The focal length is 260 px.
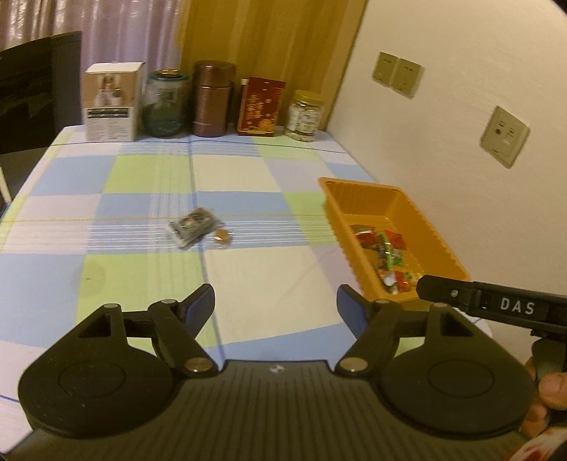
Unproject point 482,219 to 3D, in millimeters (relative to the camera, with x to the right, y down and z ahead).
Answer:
(395, -10, 393)

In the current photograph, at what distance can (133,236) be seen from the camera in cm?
36.1

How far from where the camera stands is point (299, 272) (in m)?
0.385

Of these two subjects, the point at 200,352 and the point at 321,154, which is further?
the point at 321,154

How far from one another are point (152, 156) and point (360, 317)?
56.3cm

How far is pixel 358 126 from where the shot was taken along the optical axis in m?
0.724

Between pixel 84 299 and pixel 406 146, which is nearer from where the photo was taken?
pixel 84 299

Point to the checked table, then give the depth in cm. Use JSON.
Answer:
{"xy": [247, 283], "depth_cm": 35.0}

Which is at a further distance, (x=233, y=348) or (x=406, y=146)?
(x=406, y=146)

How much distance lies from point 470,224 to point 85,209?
2.330 feet

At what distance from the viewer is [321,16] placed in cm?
58.9

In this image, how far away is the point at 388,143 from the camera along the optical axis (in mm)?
620

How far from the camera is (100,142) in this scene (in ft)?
1.736

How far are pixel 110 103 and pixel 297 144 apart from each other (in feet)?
1.687

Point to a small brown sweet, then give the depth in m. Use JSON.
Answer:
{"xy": [222, 235], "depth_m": 0.393}

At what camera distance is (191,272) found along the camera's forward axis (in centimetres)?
34.4

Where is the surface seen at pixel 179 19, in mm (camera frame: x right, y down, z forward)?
(-268, -568, 534)

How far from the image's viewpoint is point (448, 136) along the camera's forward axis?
0.448 meters

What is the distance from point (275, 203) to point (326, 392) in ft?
1.498
